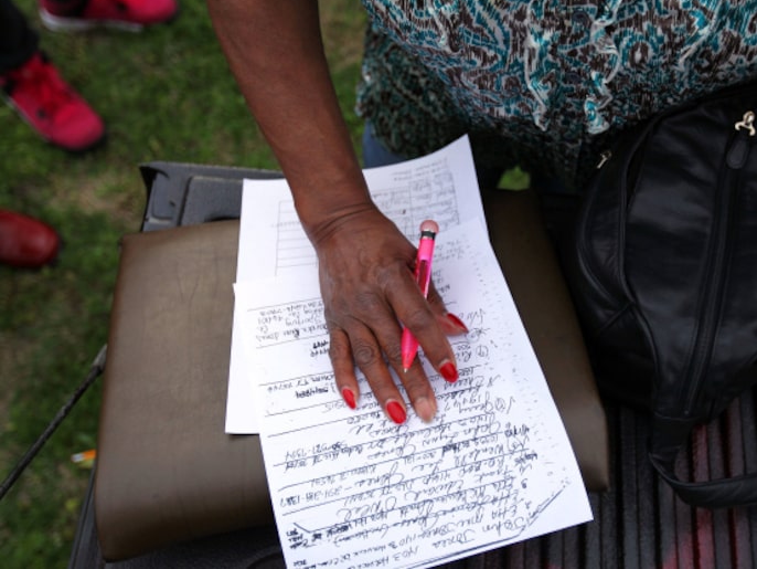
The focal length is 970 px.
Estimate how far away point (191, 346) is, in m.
0.820
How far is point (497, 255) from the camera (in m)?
0.875
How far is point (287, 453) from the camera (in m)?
0.765
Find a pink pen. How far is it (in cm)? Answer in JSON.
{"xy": [423, 285], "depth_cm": 81.6}
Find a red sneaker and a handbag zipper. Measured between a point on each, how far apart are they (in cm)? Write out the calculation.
Red sneaker: at (108, 7), depth ≈ 183.5 cm
Handbag zipper: at (717, 257), depth ≈ 79.4 cm
Offset across the image ≈ 99.6 cm
Depth offset = 183.5 - 79.4 = 104.1 cm
Total distance = √(offset across the image² + depth offset²) = √(99.6² + 104.1²) = 144.1 cm
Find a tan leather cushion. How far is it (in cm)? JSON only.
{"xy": [192, 378], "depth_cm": 80.3}
